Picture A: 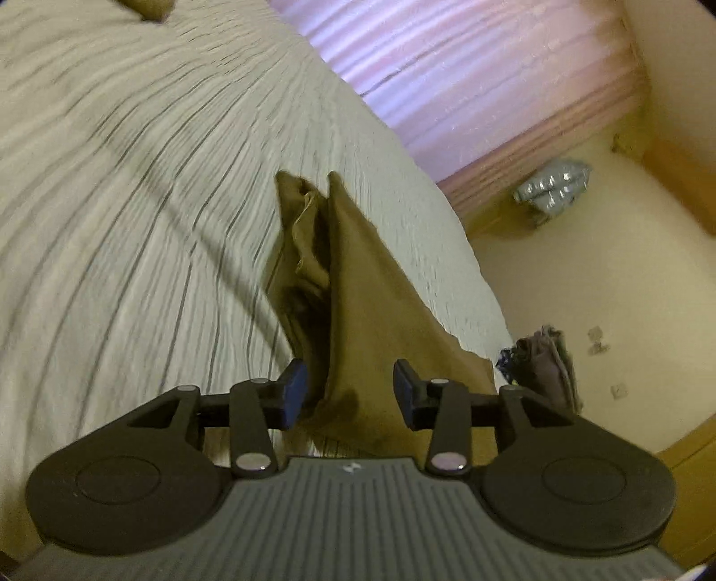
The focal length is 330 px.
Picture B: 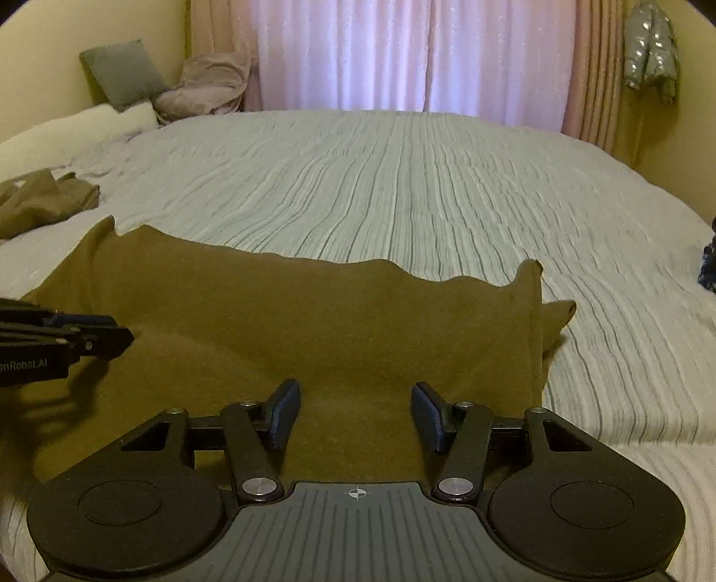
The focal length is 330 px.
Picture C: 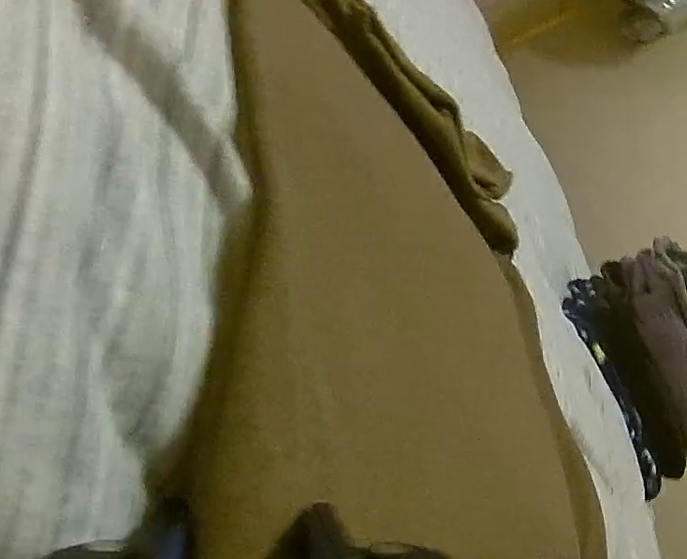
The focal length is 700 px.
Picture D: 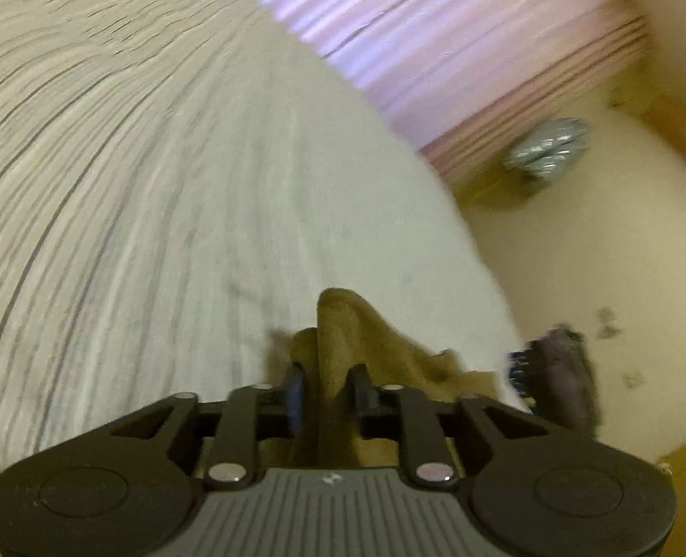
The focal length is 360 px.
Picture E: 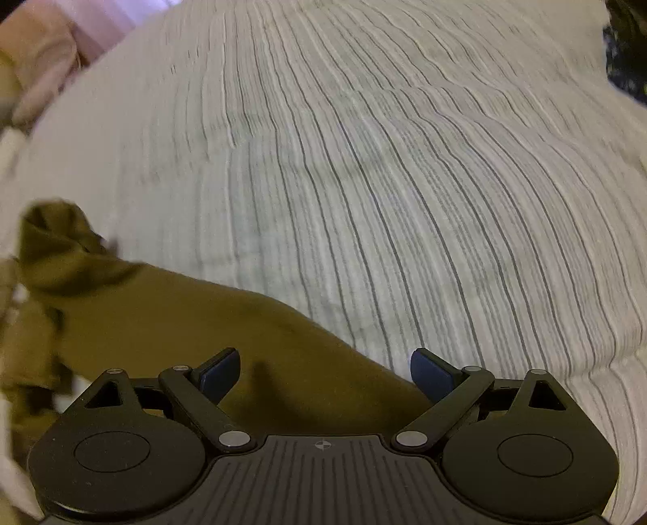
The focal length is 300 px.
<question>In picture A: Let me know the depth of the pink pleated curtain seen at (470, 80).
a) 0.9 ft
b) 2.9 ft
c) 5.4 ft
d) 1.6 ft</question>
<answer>c</answer>
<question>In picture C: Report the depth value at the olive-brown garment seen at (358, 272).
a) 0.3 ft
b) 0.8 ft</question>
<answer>b</answer>
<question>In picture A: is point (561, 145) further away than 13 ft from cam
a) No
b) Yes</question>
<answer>a</answer>
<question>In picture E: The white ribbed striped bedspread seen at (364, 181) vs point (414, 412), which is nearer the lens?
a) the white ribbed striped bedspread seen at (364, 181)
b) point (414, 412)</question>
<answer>b</answer>
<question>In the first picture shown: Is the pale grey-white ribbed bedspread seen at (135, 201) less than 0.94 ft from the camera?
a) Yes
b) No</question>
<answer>a</answer>
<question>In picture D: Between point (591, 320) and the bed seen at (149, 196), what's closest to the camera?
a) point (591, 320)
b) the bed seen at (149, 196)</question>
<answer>b</answer>
